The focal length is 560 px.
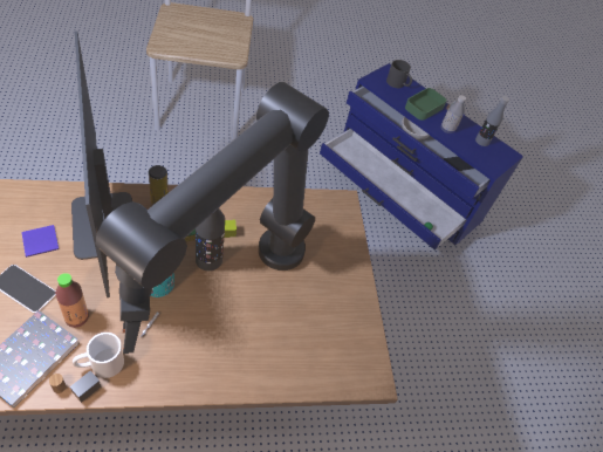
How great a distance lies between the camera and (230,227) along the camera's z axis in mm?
1625

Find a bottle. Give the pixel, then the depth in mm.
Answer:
[210, 241], 1460 mm

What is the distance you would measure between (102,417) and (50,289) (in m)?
0.648

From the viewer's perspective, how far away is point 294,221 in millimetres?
1466

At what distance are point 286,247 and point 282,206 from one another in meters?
0.195

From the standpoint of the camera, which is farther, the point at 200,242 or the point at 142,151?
the point at 142,151

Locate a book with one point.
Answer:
[25, 358]

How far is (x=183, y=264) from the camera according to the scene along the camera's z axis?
5.158ft

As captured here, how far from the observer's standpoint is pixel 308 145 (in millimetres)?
1174

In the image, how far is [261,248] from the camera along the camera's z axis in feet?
5.246

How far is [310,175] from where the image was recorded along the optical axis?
2.706 meters

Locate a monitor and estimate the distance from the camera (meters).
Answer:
[77,204], 1.629 meters

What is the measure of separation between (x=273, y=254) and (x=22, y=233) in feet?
2.269

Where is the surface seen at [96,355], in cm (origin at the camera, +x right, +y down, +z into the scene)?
(-49.5, 31.1, 137.8)

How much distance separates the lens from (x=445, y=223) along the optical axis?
8.221 feet

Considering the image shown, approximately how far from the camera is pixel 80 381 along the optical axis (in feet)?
4.273

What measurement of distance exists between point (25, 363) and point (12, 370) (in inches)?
1.15

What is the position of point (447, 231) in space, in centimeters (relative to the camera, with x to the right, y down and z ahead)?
(64.3, 2.0, 247.9)
